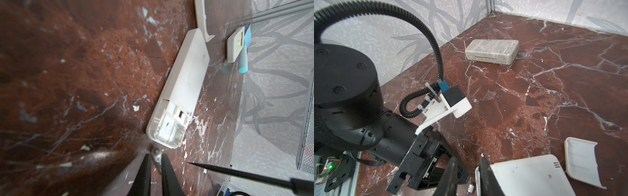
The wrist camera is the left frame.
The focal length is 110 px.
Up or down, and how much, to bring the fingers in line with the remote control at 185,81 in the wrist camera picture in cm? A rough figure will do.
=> 5 cm up
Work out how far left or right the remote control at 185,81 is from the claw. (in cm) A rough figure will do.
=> 3 cm to the right
